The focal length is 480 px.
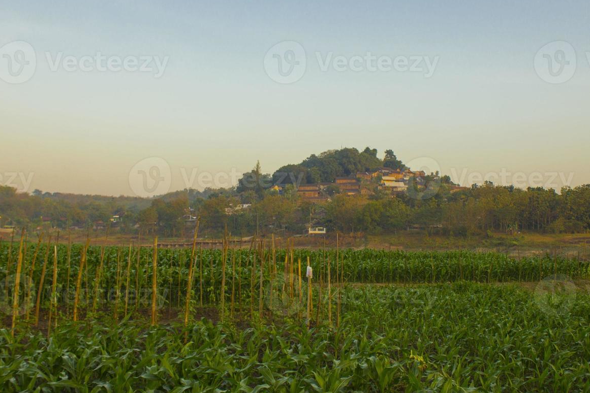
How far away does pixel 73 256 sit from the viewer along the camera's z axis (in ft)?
44.1

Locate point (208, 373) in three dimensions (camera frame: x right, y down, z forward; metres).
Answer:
(-0.70, 1.45, 3.99)

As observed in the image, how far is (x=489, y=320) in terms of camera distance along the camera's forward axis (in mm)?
7539

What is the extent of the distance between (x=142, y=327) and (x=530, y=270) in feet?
48.5

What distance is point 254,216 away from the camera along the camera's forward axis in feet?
171

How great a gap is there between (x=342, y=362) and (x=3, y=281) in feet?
25.0

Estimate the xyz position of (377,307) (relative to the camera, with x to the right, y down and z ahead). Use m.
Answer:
(1.49, 2.01, 8.61)

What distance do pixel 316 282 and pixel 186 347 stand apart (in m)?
10.9

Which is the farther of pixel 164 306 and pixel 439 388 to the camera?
pixel 164 306

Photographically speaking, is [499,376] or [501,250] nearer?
[499,376]

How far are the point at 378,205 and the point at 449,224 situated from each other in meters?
7.38

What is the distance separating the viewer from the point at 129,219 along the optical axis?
51.0 metres

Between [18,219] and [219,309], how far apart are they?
2283 inches

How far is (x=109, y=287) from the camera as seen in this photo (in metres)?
10.0

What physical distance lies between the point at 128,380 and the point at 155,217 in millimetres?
45212

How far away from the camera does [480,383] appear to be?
14.7 feet

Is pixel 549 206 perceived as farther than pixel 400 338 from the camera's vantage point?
Yes

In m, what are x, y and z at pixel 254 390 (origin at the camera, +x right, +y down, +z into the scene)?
(-0.28, 1.34, 3.34)

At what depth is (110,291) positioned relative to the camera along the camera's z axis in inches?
355

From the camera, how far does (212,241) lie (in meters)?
8.28

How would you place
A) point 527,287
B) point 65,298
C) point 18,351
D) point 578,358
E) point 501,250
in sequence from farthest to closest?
1. point 501,250
2. point 527,287
3. point 65,298
4. point 578,358
5. point 18,351

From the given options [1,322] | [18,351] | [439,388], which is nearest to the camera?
[439,388]

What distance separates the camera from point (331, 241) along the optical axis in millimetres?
44838
